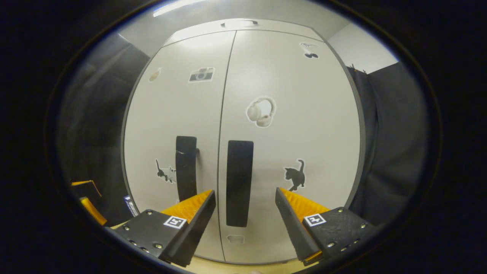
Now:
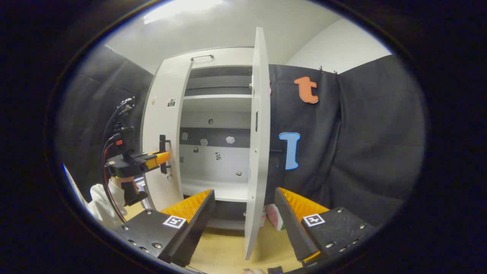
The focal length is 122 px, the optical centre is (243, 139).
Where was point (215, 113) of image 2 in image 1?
hidden
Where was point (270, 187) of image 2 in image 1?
hidden
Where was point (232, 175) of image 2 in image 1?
hidden
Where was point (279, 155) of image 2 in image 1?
hidden
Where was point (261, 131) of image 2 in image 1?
moved
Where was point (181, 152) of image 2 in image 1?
hidden
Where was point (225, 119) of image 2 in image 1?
hidden
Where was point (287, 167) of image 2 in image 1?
hidden
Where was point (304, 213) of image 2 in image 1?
on the gripper
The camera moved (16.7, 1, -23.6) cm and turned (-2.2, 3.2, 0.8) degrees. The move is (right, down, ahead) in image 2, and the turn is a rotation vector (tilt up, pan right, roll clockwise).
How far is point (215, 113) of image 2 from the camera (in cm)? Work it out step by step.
Same point in image 1: hidden, so can't triangulate
Depth: about 72.7 cm
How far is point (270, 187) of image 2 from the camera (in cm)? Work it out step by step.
Same point in image 1: hidden, so can't triangulate
Depth: about 82.5 cm
